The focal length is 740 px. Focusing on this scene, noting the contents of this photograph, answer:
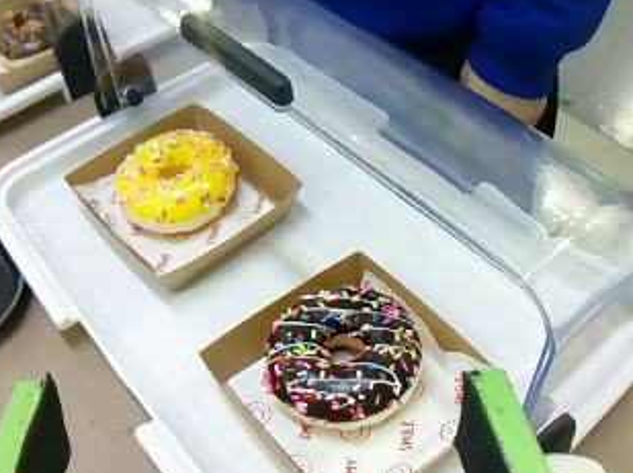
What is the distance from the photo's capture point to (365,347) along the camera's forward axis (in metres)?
0.439

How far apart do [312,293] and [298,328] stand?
0.088 ft

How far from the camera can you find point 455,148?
0.352 metres

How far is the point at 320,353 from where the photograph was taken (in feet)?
1.436

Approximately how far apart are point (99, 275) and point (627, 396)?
37.9 cm

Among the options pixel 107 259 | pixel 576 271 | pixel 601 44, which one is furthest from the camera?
pixel 601 44

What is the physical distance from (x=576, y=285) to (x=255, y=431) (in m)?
0.223

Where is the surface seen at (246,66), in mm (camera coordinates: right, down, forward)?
(-35, -84, 359)

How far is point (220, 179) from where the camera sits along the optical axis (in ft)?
1.795

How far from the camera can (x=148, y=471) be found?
1.424 ft

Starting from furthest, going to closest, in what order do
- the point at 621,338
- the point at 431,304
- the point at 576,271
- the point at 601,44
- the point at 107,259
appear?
the point at 601,44 > the point at 107,259 > the point at 431,304 > the point at 621,338 > the point at 576,271

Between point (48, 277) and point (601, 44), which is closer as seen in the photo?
point (48, 277)

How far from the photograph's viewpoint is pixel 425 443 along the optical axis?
42.7 centimetres

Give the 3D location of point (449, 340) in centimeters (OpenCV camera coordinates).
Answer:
(8.3, 6.6, 45.6)

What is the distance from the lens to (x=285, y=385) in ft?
1.406

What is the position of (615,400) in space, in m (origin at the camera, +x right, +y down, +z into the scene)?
(0.181, 0.103, 0.420)

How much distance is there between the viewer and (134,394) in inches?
17.91

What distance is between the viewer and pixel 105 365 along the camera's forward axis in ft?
1.597

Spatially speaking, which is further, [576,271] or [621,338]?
[621,338]

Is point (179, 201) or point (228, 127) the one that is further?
point (228, 127)

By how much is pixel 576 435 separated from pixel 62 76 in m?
0.542

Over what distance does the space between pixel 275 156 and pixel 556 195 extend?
26.5 centimetres

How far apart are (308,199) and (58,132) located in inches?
9.99
